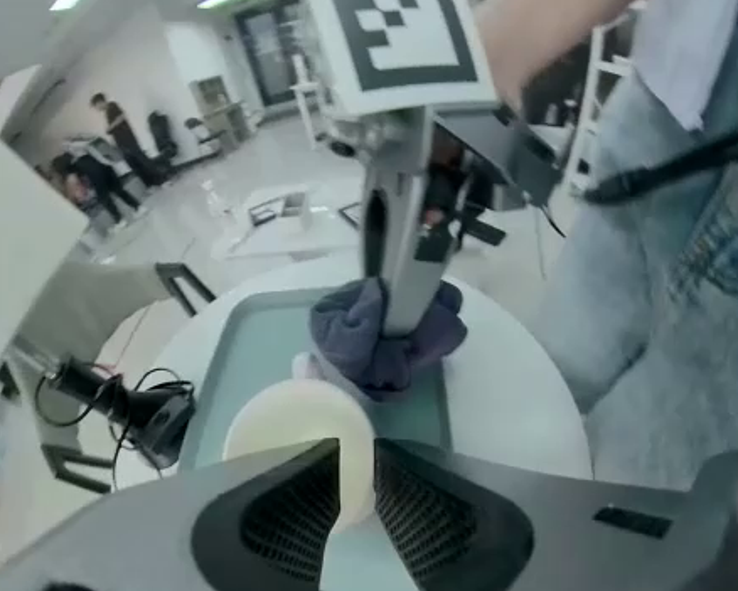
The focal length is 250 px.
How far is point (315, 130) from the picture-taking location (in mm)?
3347

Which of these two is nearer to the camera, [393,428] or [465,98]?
[465,98]

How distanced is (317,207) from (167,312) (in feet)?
3.853

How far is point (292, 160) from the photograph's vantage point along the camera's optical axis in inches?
107.46

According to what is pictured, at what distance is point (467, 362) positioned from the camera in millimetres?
226

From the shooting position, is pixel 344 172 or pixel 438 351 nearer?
pixel 438 351

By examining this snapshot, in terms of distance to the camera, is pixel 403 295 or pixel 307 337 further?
pixel 307 337

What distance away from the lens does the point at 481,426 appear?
18.6 centimetres

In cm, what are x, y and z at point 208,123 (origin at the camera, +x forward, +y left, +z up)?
(314.6, 243.7, 272.1)

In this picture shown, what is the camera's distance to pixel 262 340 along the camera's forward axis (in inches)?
10.50

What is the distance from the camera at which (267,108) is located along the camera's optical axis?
14.435ft

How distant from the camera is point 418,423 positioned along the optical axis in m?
0.190

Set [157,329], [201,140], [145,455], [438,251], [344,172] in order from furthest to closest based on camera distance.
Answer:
[201,140] → [344,172] → [157,329] → [145,455] → [438,251]

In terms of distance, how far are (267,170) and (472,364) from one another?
3102mm

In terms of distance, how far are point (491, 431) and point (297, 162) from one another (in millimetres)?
3099

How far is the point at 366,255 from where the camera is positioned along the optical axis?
0.595ft

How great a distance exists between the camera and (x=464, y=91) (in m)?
0.082

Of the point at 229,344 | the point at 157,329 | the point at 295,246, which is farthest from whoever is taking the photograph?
the point at 157,329

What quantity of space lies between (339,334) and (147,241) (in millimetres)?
2962

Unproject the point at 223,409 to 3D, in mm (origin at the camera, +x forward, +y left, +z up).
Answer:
(215, 145, -113)

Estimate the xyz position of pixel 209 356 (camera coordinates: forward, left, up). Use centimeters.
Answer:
(25.8, 18.5, -6.8)

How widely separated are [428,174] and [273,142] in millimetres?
4257

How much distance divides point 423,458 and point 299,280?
11.05 inches
